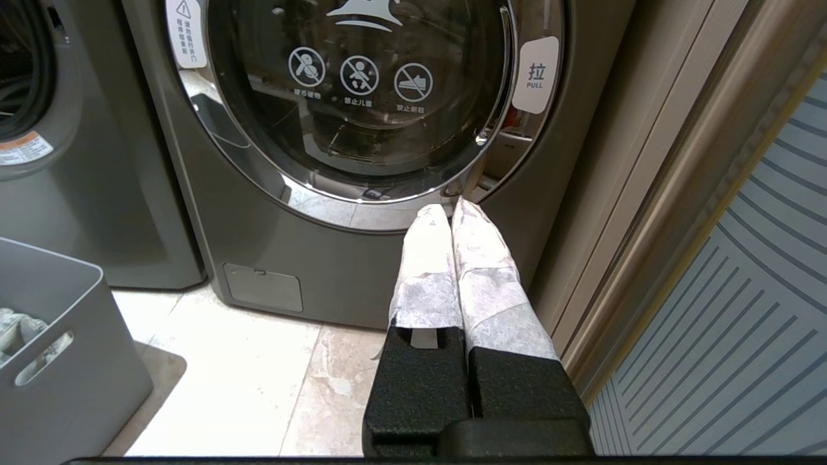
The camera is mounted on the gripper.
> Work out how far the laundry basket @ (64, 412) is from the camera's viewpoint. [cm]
58.3 cm
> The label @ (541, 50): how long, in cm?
9.5 cm
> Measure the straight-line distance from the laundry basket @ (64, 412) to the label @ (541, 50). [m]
0.827 m
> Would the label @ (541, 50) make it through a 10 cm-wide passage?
yes
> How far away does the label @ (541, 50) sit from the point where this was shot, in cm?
54.8 cm
